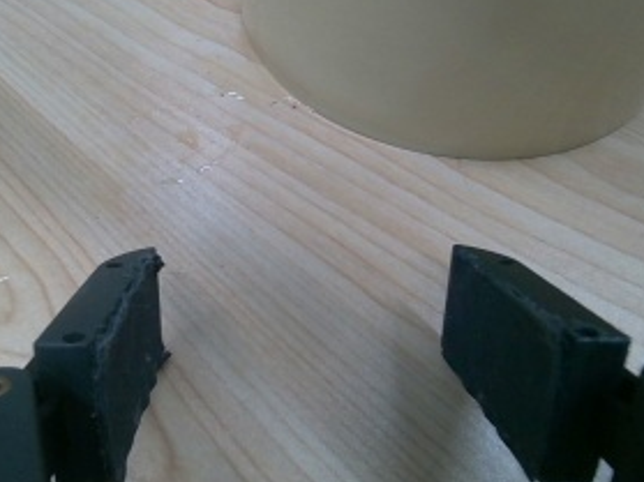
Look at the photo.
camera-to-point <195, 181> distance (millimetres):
128
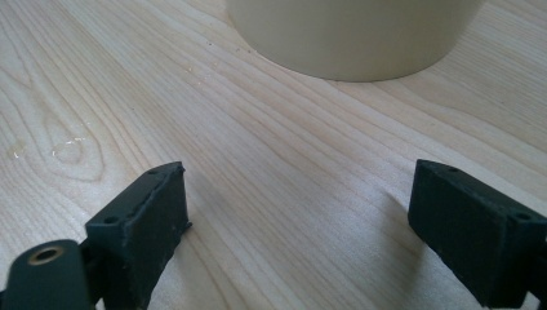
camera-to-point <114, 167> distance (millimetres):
112
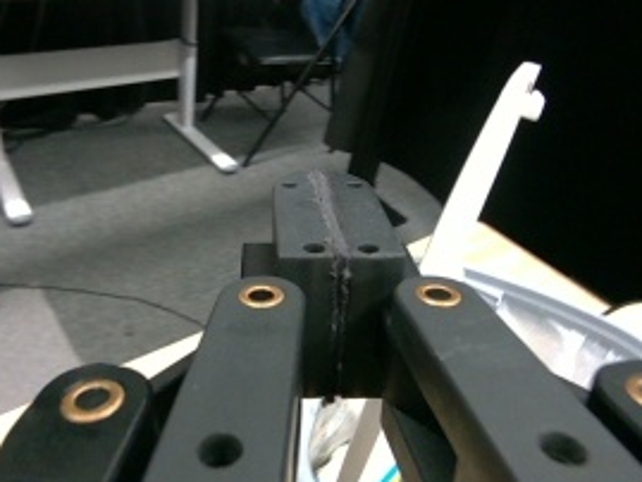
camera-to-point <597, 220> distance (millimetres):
1269
